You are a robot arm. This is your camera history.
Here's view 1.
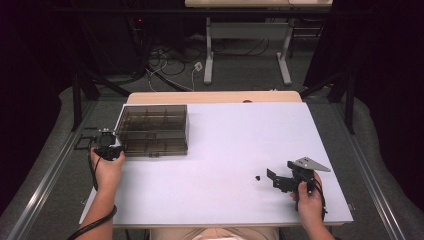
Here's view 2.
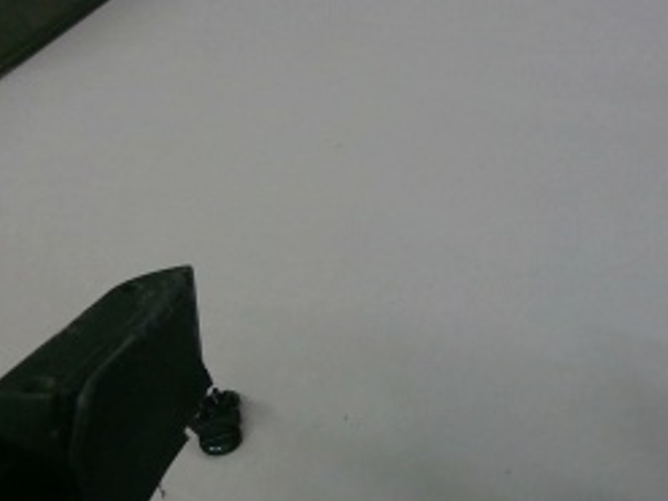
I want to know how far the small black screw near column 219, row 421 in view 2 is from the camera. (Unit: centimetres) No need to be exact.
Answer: 14
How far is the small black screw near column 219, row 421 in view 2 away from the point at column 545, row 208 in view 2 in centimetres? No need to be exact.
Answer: 11
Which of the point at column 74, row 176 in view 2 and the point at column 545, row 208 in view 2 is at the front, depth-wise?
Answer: point at column 545, row 208 in view 2
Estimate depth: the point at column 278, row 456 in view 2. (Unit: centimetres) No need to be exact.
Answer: 14
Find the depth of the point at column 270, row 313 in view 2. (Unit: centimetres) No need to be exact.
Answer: 17
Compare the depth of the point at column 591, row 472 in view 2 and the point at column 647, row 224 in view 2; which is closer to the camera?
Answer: point at column 591, row 472 in view 2
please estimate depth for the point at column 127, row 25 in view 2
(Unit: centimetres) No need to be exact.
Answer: 34
